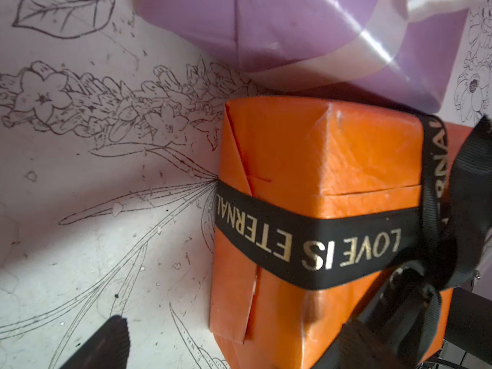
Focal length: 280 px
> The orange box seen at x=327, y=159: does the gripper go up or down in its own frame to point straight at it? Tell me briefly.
Go up.
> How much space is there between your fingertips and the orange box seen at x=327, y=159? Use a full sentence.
Right now, the orange box is 0.065 m from the gripper tips.
